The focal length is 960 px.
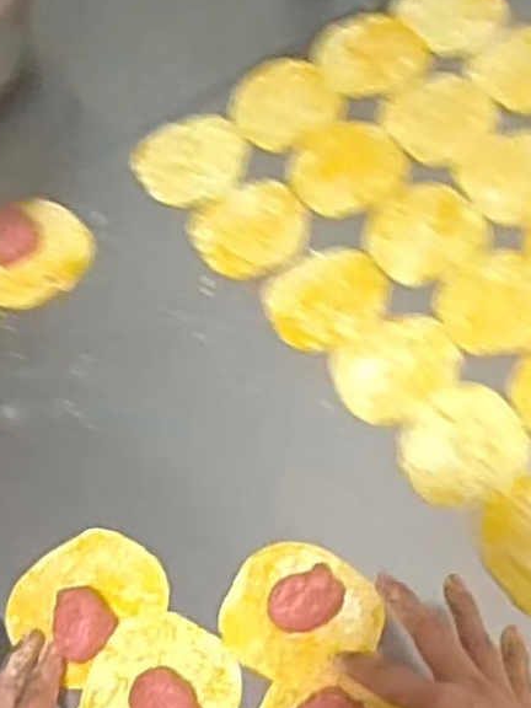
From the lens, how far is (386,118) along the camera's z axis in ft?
2.376

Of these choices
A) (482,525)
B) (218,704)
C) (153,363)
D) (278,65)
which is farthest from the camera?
(278,65)

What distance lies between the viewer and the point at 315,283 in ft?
2.111

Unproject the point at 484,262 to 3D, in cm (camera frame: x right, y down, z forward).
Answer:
(14.6, -6.0, 65.6)

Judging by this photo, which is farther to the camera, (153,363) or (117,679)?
(153,363)

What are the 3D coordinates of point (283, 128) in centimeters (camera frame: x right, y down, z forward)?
(1.2, -16.2, 71.9)

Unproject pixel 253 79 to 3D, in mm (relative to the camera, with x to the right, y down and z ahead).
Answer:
(-9, -203, 741)

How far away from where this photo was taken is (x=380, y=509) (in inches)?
22.34

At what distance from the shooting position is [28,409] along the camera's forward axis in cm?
58.6

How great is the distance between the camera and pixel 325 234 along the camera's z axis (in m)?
0.669

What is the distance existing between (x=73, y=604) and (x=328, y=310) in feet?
0.828

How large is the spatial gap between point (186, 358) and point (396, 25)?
33.5 centimetres

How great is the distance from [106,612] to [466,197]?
1.236 feet

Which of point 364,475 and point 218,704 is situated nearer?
point 218,704

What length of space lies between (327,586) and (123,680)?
12.0 cm

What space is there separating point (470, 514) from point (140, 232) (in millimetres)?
289

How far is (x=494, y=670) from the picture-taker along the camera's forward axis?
1.523ft

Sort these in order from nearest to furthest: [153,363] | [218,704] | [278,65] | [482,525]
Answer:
[218,704] → [482,525] → [153,363] → [278,65]

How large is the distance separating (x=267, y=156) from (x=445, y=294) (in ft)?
0.551

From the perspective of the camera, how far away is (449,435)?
1.927 feet

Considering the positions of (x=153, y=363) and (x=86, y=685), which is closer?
(x=86, y=685)

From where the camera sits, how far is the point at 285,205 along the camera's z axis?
2.233 feet

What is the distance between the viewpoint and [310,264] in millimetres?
653
